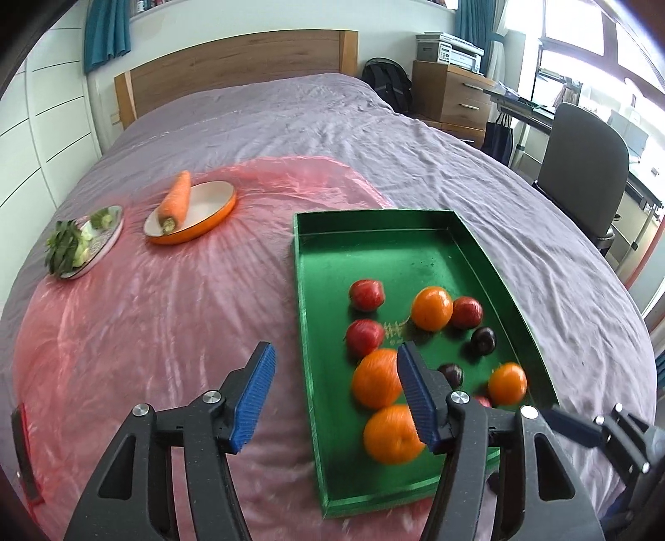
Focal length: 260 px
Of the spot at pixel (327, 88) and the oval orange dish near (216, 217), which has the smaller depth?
the oval orange dish near (216, 217)
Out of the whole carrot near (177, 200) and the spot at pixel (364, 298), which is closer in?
the spot at pixel (364, 298)
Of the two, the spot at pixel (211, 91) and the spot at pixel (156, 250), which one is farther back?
the spot at pixel (211, 91)
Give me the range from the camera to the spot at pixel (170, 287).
25.8 centimeters
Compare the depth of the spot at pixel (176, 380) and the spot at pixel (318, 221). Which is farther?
the spot at pixel (318, 221)
